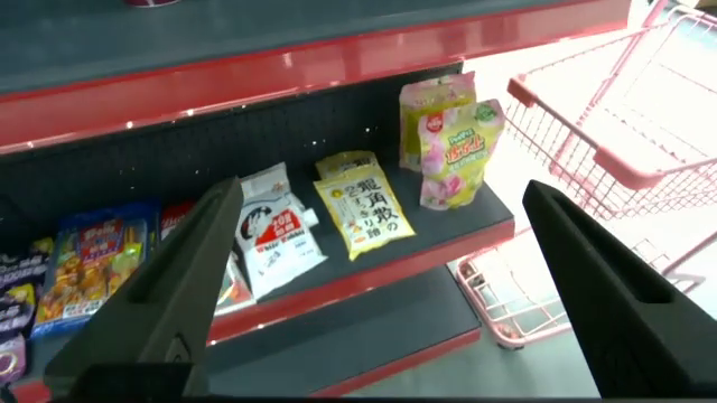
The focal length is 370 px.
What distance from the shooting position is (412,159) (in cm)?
77.3

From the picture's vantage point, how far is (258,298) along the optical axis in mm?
598

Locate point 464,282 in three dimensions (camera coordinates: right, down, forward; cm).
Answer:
(29.6, 20.6, 102.8)

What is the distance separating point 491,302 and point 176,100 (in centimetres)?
99.8

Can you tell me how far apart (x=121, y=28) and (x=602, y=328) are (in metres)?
0.43

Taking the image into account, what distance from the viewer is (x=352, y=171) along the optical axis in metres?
0.76

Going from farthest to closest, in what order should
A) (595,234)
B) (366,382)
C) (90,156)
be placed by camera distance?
(366,382) → (90,156) → (595,234)

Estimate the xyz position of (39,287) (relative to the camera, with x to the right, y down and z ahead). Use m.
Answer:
(-0.518, 0.127, 0.596)

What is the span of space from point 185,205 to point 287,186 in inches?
8.20

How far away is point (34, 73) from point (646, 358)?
0.40 meters

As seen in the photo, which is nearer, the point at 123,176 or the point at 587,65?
the point at 123,176

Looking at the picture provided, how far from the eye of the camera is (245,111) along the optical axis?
65.8 cm

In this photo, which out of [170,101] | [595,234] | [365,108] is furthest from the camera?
[365,108]

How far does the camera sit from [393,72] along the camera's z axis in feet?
1.14

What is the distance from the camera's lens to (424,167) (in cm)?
65.8

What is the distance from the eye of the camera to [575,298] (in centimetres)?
9.6

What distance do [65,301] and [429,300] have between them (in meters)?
0.79

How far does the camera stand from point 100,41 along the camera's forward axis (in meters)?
0.32

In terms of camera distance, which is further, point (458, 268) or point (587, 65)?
point (458, 268)

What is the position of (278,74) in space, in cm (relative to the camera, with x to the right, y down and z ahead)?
(-6.9, -11.6, 31.6)

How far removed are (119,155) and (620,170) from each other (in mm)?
789

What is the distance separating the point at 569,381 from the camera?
0.98 meters

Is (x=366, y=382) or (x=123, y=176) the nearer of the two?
(x=123, y=176)
